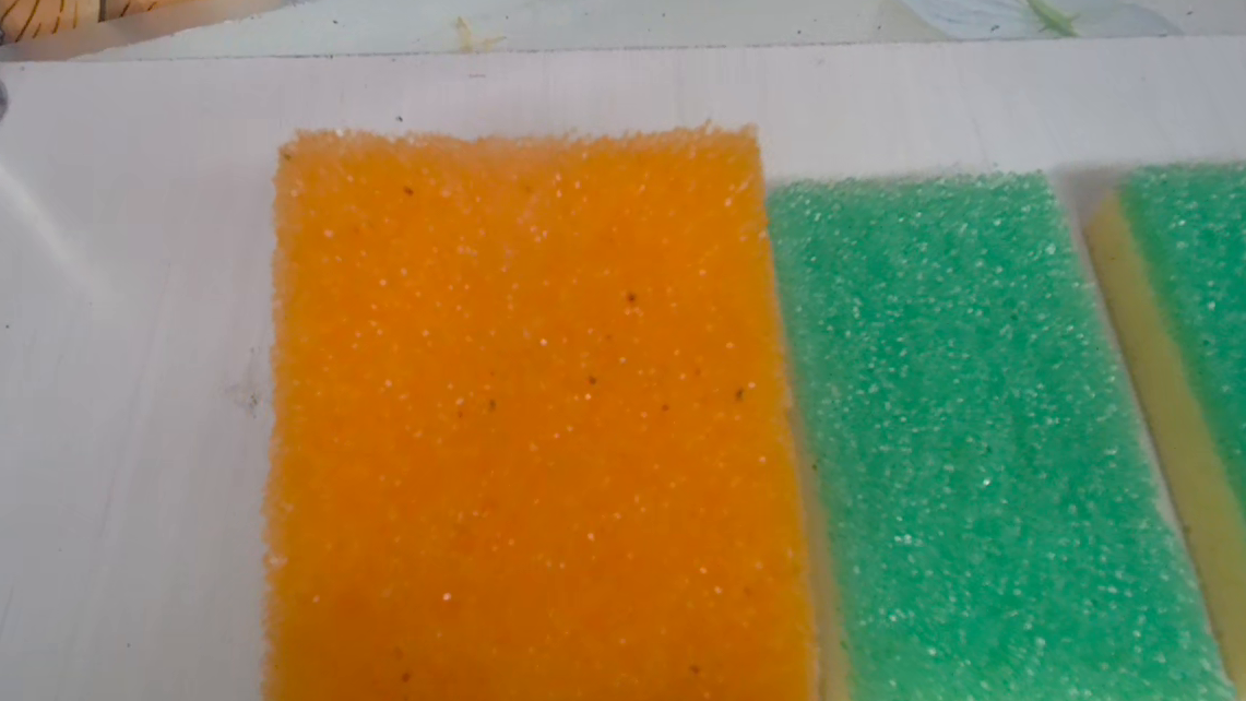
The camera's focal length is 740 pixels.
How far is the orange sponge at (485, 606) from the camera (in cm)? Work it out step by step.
Actual span ≈ 6.5 cm
Opposite edges: (270, 608), (810, 604)
Apparent span = √((810 - 270)² + (608 - 604)²) = 540 px
Distance from the camera = focal length · actual span / apparent span = 740 · 6.5 / 540 = 8.9 cm
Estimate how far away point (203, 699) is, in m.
0.158
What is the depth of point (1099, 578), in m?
0.141
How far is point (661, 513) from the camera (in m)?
0.092
